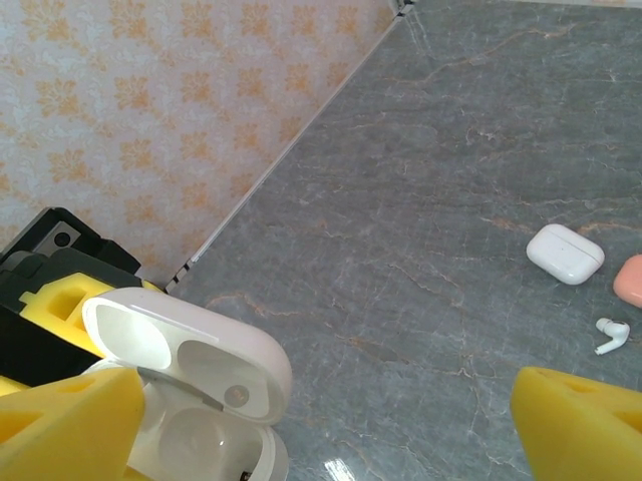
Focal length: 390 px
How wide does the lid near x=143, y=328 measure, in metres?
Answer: 0.019 metres
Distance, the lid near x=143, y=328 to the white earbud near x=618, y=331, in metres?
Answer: 0.366 metres
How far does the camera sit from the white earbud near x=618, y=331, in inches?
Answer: 12.5 inches
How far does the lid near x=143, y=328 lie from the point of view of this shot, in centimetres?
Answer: 9.5 centimetres
